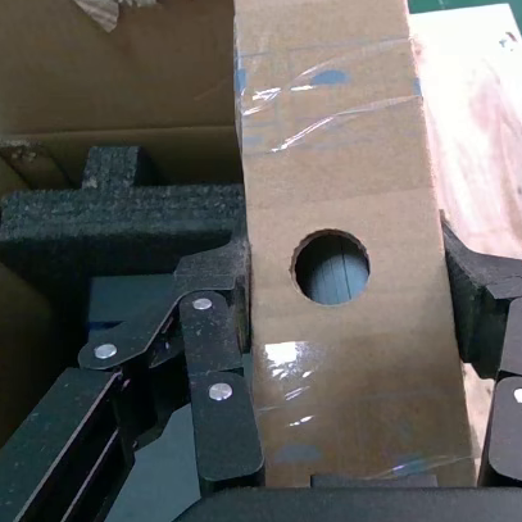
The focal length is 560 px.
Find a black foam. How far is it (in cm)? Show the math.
Position in the image: (118, 226)
Opposite edges: (87, 164), (147, 273)
Apparent span = sqrt((147 - 87)**2 + (273 - 164)**2) = 124 px
Actual span ~ 9.9 cm
Depth = focal length * actual span / apparent span = 560 * 9.9 / 124 = 44.7 cm
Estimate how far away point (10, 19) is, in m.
0.33
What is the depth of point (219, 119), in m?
0.43
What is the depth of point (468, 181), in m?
1.19
